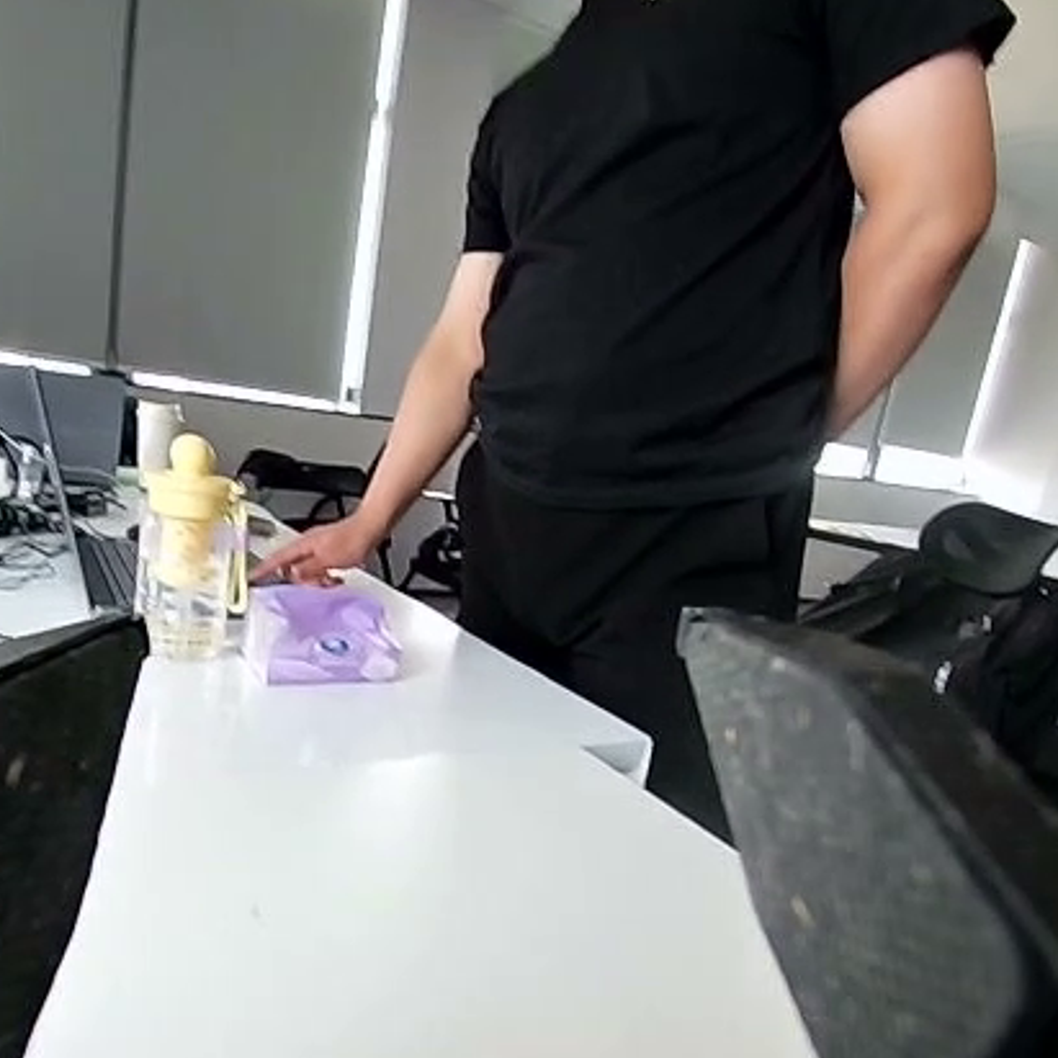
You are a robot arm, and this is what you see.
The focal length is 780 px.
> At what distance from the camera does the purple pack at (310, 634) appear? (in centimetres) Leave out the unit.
64.2
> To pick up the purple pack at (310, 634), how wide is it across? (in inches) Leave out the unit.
3.2
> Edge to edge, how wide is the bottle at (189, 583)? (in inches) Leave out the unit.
3.3
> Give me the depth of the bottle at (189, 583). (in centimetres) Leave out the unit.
64.4
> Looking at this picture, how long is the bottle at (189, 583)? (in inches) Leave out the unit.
7.2
